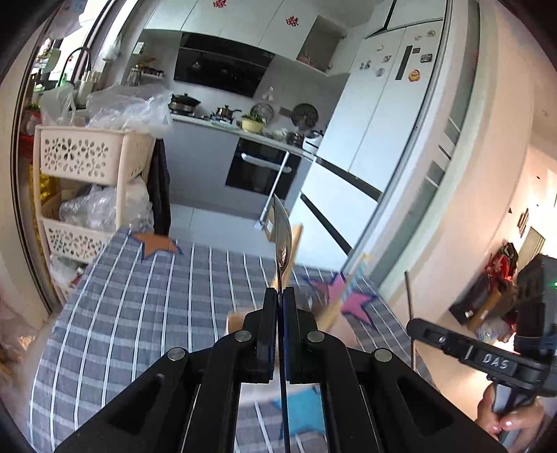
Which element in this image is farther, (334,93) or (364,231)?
(334,93)

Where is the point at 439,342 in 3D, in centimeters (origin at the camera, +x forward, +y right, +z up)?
(12.6, 13.1, -8.5)

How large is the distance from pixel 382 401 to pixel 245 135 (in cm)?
186.0

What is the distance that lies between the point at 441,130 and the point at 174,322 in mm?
816

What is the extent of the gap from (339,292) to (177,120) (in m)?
1.710

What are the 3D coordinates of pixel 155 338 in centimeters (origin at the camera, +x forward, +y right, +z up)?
(26.4, -19.2, -15.3)

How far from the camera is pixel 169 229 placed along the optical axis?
734 mm

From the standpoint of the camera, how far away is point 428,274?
0.704m

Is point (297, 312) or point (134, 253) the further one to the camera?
point (134, 253)

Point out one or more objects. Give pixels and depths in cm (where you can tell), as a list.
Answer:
- orange star (157, 244): 44.6 cm
- white fridge (383, 122): 82.9 cm
- metal spoon (283, 237)
- oven (261, 171): 184.5 cm
- blue star (299, 415): 23.6 cm
- cream basket rack (80, 157)

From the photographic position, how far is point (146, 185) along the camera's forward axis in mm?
645

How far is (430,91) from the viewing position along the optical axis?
419 millimetres

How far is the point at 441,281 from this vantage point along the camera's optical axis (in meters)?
0.797

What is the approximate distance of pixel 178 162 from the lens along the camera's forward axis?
159.3 cm

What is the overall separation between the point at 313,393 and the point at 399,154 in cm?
86.3

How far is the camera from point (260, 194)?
1965 mm

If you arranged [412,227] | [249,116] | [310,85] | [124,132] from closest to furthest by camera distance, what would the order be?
[124,132], [412,227], [249,116], [310,85]

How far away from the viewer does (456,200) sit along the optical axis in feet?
1.736
